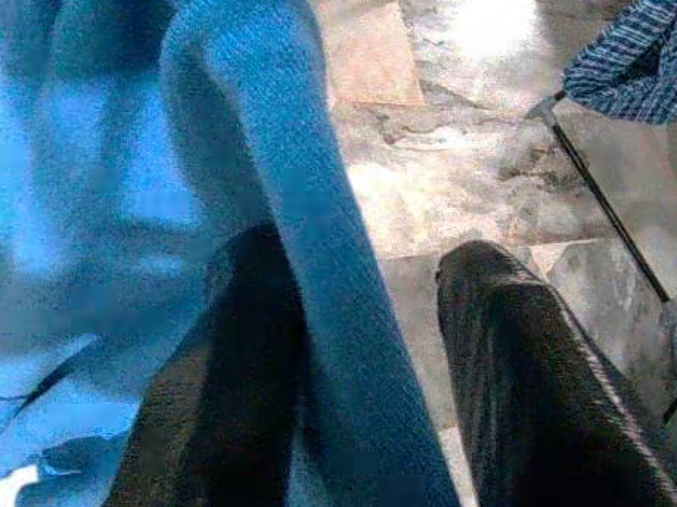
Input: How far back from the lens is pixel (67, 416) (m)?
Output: 0.148 m
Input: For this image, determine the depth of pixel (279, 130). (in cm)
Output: 6.8 cm
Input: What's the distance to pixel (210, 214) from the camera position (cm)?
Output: 9.3 cm
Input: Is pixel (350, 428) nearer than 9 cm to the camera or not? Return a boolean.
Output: true
